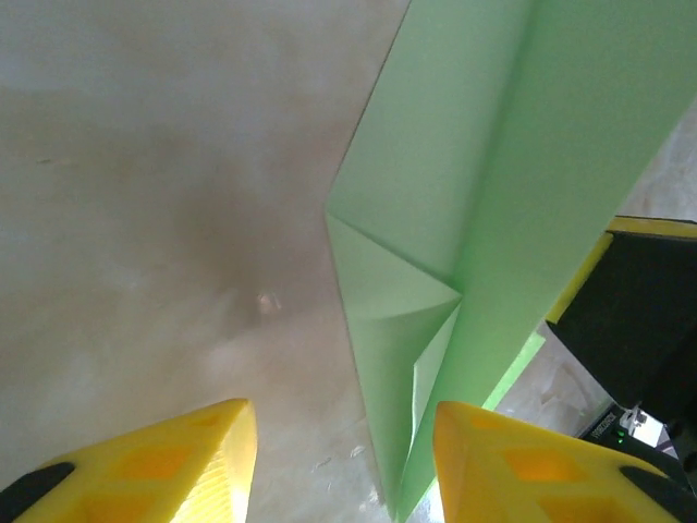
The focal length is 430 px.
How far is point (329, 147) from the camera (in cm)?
10.4
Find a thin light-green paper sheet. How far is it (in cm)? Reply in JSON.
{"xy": [516, 117], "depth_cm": 13.8}
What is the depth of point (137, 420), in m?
0.091
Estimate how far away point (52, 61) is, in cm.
6.6
